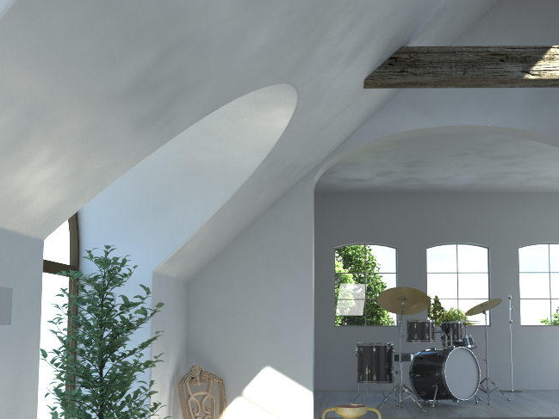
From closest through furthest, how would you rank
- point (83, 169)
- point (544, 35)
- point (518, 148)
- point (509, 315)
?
point (83, 169), point (544, 35), point (518, 148), point (509, 315)

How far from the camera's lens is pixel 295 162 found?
5.65 metres

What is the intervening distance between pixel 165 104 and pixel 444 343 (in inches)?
286

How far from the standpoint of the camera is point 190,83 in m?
3.11

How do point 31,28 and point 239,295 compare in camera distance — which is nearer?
point 31,28

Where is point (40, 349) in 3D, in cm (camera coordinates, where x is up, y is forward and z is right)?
(-77, 424, -130)

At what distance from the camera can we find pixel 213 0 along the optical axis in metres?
2.68

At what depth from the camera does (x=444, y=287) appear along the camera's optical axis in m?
11.3

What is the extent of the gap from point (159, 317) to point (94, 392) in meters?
1.16

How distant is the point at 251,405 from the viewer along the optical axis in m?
6.12

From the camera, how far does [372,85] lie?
5.28m

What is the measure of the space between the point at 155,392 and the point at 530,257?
799 cm

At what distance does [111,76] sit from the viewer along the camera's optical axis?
259 centimetres

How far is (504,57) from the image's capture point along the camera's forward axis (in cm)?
510

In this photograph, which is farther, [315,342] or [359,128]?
[315,342]

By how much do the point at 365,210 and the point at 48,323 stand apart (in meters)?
7.29

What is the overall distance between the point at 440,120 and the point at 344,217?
17.1 feet

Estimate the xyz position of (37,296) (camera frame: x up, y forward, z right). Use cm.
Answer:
(-36, 323, -100)

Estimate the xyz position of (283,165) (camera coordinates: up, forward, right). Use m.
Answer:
(0.31, 5.46, 0.03)

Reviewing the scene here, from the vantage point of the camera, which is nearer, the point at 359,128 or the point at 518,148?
the point at 359,128

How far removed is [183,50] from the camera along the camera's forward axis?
9.27ft

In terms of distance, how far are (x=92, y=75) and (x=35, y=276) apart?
1084 mm

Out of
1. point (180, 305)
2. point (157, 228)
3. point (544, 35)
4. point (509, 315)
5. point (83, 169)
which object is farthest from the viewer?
point (509, 315)
